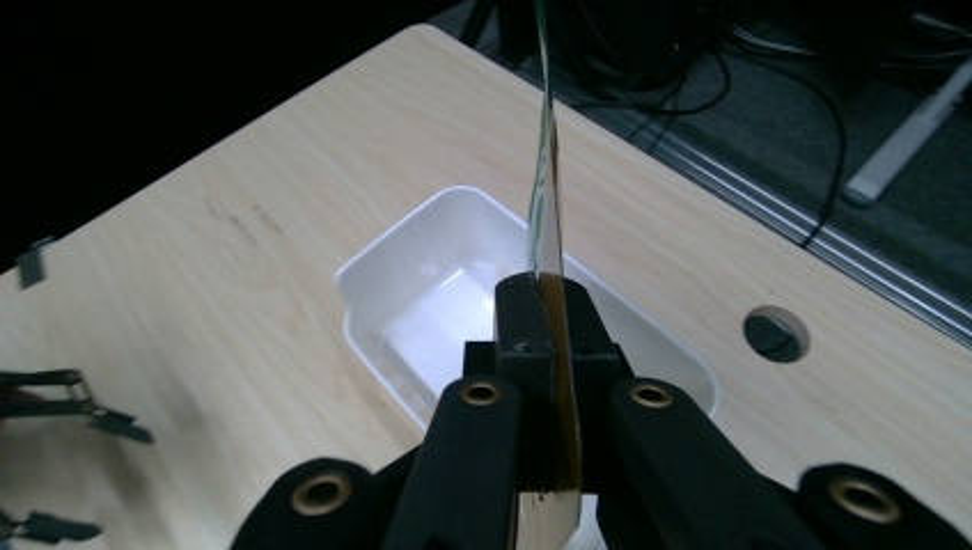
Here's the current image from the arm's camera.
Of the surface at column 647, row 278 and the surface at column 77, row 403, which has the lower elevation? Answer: It's the surface at column 647, row 278.
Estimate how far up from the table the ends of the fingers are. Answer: The drop is 10.9 inches.
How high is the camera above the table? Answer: The camera is at 14.8 inches.
